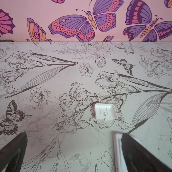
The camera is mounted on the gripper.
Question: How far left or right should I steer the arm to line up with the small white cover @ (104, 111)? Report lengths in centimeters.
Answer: right by 8.5 centimetres

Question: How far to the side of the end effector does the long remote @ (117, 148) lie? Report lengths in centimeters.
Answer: right by 9.1 centimetres

